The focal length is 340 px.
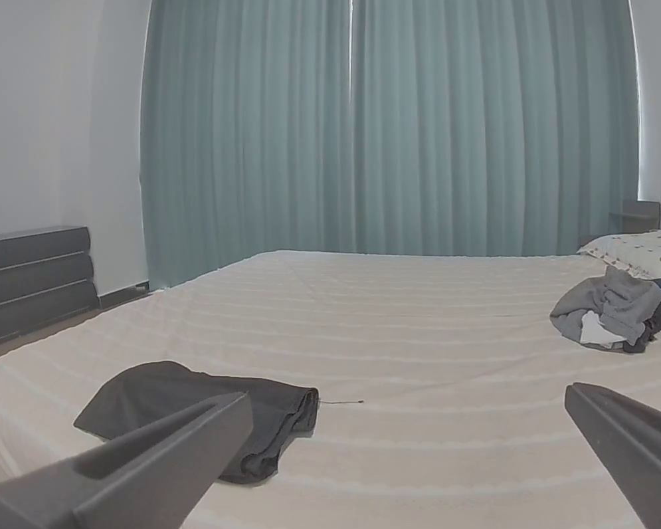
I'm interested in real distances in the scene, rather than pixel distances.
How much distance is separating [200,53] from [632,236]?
2783 mm

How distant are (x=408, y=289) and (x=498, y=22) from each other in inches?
62.96

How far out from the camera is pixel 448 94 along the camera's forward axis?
1647 millimetres

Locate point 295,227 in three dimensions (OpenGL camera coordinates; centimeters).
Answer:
(-21.9, 22.3, -213.3)

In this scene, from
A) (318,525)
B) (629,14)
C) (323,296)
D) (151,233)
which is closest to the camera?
(318,525)

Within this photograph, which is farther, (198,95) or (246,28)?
(198,95)

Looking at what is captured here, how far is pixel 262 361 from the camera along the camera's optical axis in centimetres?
66.5

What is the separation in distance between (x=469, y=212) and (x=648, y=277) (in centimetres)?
105.3

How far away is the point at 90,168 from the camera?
2.058 metres

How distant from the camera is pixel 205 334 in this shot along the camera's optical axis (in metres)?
0.786

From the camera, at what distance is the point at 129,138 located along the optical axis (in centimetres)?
229.3

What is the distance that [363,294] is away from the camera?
3.399 ft

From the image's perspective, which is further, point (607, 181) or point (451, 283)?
point (607, 181)

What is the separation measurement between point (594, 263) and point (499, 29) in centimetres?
135.7

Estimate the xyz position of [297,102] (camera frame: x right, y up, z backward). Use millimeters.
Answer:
(-225, 961, -1953)

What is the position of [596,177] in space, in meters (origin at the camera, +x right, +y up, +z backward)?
(1.447, 0.458, -1.488)

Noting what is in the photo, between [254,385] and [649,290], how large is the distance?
78.8 cm

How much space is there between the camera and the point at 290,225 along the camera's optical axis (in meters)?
2.141

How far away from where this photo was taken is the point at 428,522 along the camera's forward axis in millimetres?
291

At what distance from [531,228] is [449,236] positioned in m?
0.466

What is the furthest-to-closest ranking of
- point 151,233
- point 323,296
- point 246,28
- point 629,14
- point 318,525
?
point 151,233, point 246,28, point 629,14, point 323,296, point 318,525

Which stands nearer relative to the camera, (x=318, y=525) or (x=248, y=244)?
(x=318, y=525)

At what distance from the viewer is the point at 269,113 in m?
2.029
